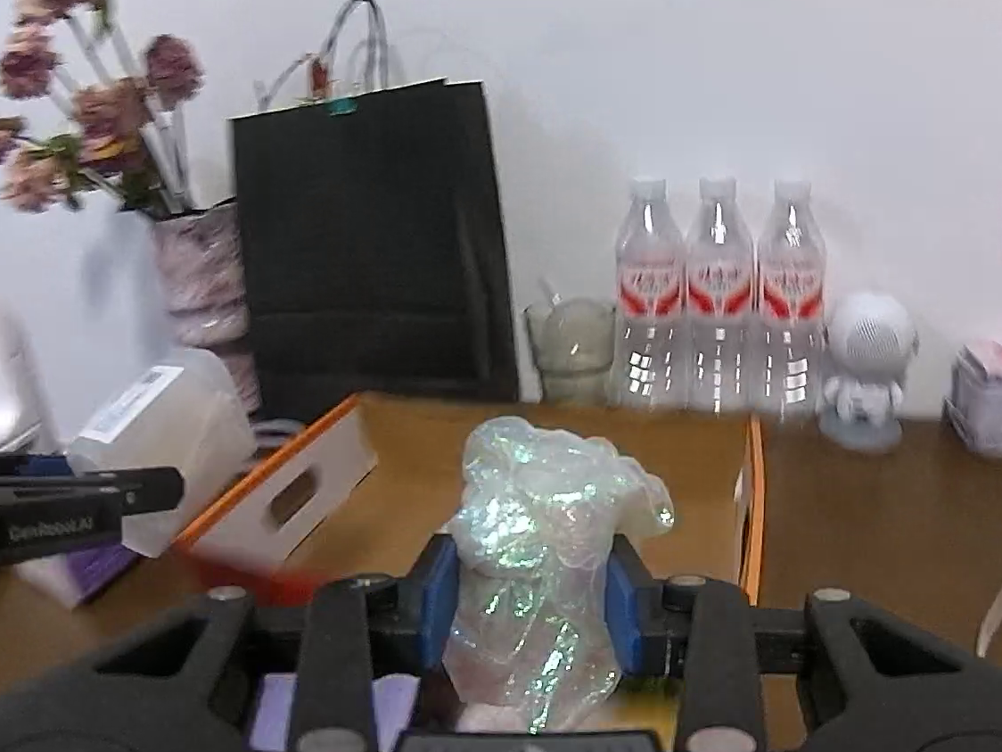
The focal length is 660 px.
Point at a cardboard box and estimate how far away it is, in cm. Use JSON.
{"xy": [356, 493], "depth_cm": 52.8}
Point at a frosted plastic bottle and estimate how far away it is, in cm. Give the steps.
Position in the image: (717, 248)
Edges: (686, 296), (753, 296)
Apparent size = 753 - 686 = 67 px
Physical size ≈ 5.9 cm
Depth = focal length · physical size / apparent size = 660 · 5.9 / 67 = 58.1 cm
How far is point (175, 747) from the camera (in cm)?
5.0
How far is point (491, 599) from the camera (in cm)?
12.6
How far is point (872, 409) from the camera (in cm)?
54.4
